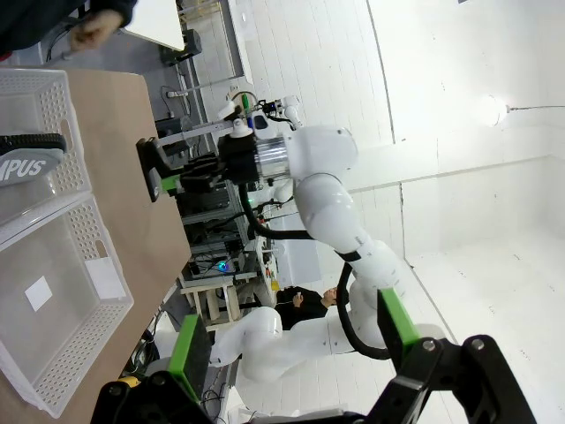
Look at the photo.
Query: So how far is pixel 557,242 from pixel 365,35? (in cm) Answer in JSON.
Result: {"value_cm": 387.5}
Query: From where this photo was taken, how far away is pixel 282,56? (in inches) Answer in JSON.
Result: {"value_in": 132.3}
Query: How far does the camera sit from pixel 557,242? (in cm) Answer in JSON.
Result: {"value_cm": 339.6}
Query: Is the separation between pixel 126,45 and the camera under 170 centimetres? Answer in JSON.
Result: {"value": false}
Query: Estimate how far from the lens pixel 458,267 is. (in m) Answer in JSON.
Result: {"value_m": 3.789}
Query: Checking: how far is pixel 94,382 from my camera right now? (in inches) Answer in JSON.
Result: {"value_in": 17.3}
